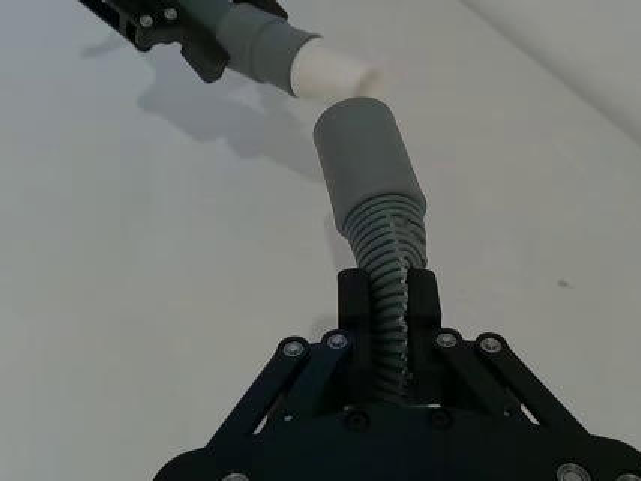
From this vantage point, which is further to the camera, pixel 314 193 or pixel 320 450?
pixel 314 193

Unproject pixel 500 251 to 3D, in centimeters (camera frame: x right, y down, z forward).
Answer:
(11.3, 0.7, 36.3)

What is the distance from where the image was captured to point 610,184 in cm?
42.5

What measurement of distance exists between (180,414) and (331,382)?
0.479ft

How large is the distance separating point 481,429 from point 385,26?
478 millimetres

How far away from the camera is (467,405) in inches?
5.45

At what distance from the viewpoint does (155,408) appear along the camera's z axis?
269 mm

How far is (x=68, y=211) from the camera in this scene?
0.34 meters

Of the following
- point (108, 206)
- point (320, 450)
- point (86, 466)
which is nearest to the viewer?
point (320, 450)

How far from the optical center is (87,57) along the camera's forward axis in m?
0.43

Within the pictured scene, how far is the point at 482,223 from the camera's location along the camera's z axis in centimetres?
37.9

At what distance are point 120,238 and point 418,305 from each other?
0.22 m

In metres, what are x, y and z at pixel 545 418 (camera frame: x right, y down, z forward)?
(0.049, 0.039, 0.126)

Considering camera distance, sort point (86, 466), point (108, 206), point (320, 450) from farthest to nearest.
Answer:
point (108, 206)
point (86, 466)
point (320, 450)

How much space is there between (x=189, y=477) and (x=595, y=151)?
42.9 centimetres

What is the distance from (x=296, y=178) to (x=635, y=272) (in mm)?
225

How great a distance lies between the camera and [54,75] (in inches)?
16.23

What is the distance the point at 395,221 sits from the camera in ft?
0.56

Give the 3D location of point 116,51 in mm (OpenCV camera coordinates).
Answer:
(-148, -137, 433)

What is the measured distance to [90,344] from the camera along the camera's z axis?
0.29 metres

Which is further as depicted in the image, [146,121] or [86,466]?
[146,121]

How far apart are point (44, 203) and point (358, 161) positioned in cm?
23.3

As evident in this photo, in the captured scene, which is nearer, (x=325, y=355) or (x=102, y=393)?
(x=325, y=355)
